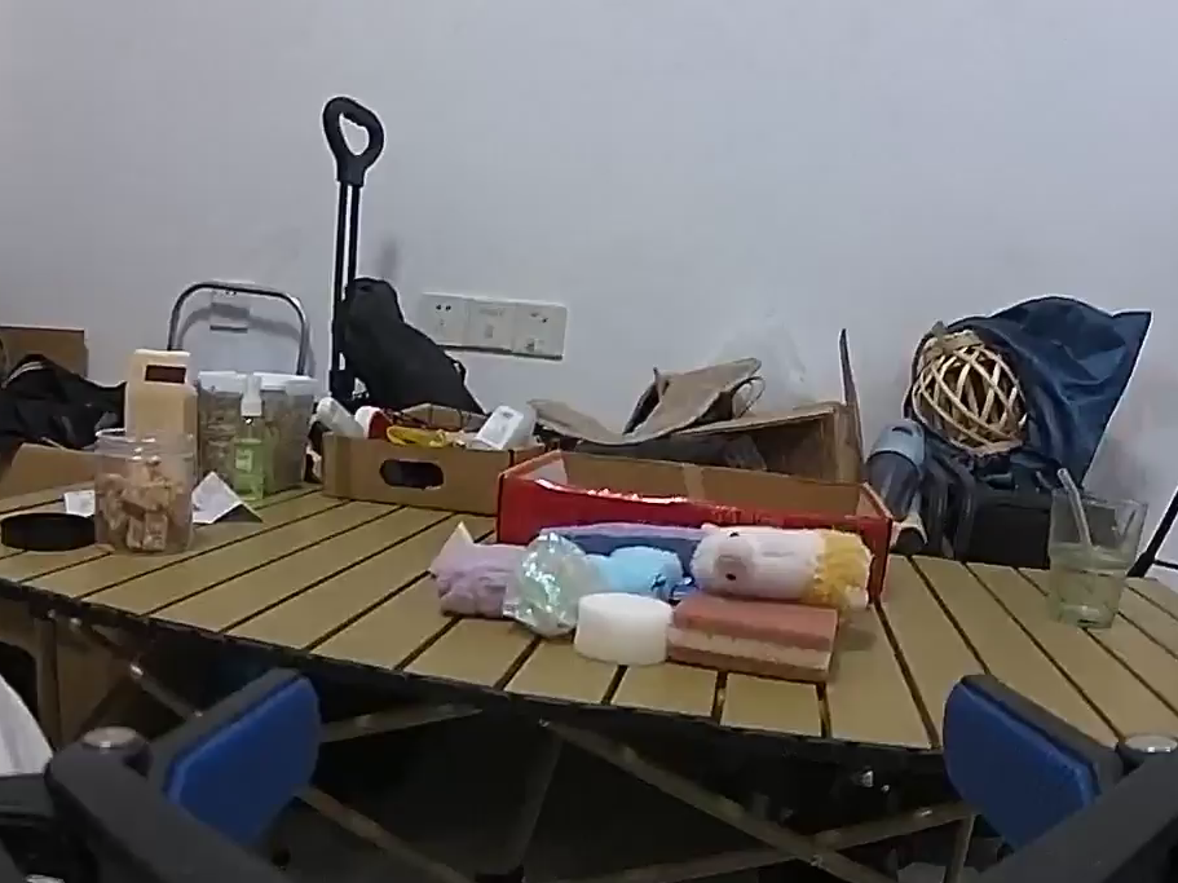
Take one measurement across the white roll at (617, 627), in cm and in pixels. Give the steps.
True size ≈ 5.5 cm
Endpoints: (578, 622), (668, 635)
Size in pixels = sqrt((668 - 578)^2 + (635 - 622)^2) = 91 px
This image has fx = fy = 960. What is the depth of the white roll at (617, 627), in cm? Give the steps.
Distance from the camera = focal length * true size / size in pixels = 960 * 5.5 / 91 = 58.0 cm
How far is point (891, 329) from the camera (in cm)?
152.0
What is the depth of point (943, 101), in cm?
147.7
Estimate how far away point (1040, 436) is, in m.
1.308
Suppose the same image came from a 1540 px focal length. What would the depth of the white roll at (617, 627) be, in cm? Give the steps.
Distance from the camera = focal length * true size / size in pixels = 1540 * 5.5 / 91 = 93.1 cm
